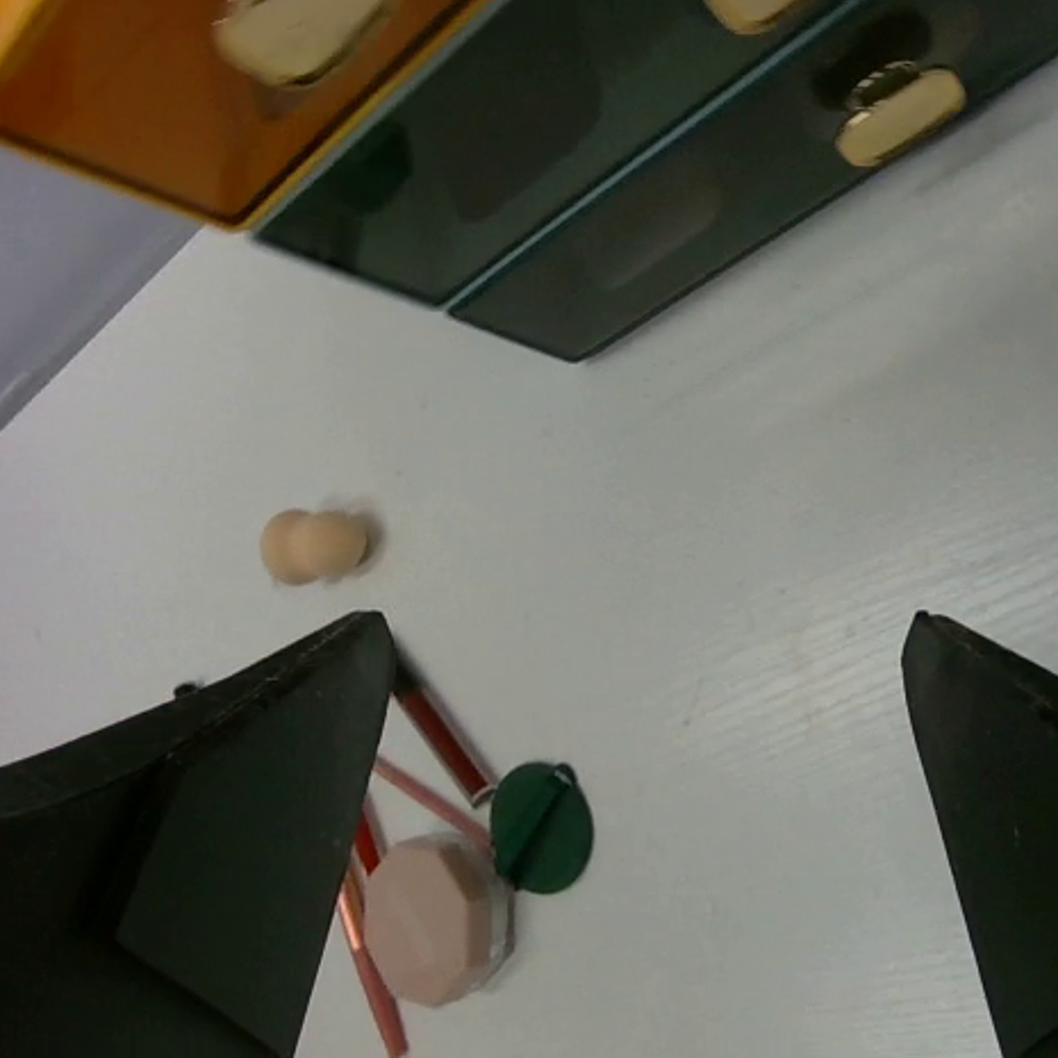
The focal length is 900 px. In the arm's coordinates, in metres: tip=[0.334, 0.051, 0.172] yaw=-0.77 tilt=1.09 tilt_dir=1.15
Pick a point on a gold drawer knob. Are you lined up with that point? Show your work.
Gold drawer knob: pixel (294, 21)
Going straight down, the gripper lands at: (948, 629)
Error right in the image ~ -0.072 m
Error up in the image ~ 0.128 m
Image right, in the arm's axes = (cos(yaw), sin(yaw)) = (cos(-0.77), sin(-0.77)) = (0.718, -0.696)
Image up, in the arm's axes = (-sin(yaw), cos(yaw)) = (0.696, 0.718)
Move = error right * image right + error up * image up = -0.072 * (0.718, -0.696) + 0.128 * (0.696, 0.718) = (0.037, 0.142) m
New position = tip + move = (0.334, 0.051) + (0.037, 0.142) = (0.371, 0.193) m
Distance to move = sqrt(0.037**2 + 0.142**2) = 0.147 m
Lined up (within 0.02 m)? 0.147 >= 0.02, so no
